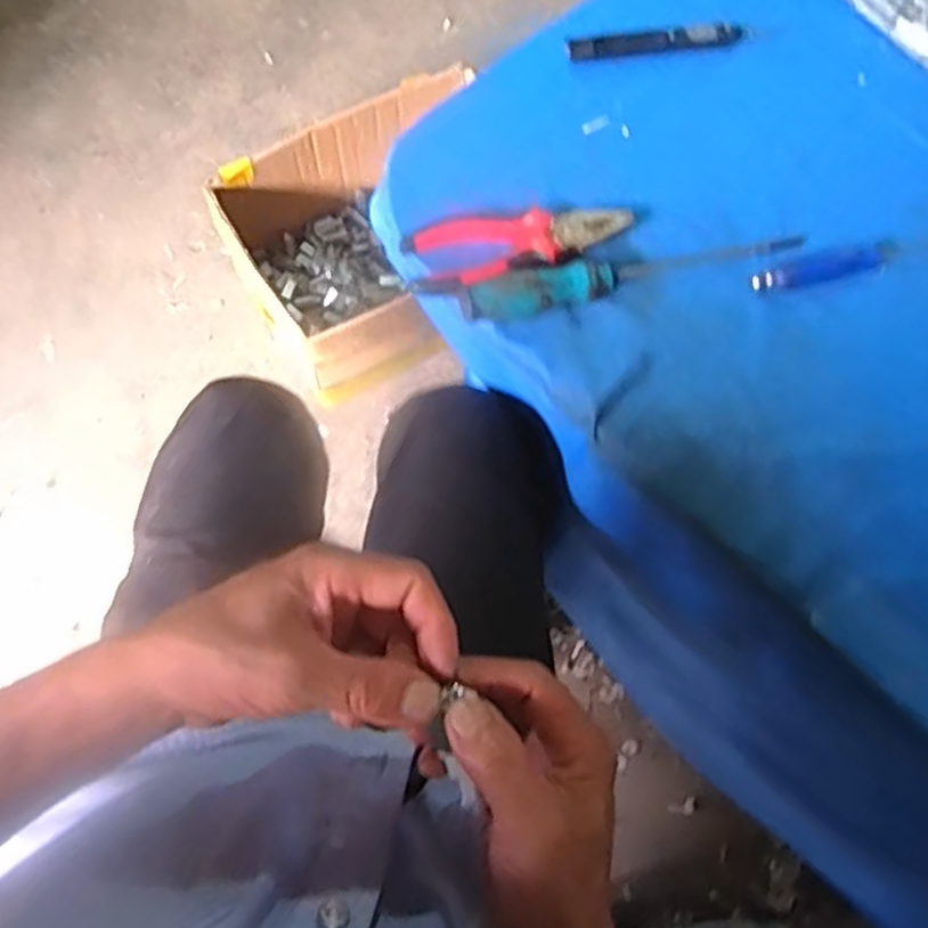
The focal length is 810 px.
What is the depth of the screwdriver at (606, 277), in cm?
55.1
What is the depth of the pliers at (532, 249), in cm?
56.0
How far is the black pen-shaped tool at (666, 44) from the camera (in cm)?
63.5
